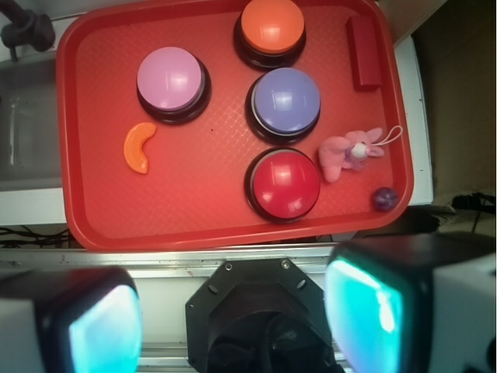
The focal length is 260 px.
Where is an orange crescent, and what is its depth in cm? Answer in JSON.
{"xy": [140, 147], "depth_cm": 29.5}
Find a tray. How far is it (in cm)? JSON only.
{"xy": [78, 217], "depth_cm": 28.8}
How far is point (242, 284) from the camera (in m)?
0.263
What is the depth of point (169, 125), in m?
0.303
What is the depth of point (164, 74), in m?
0.270
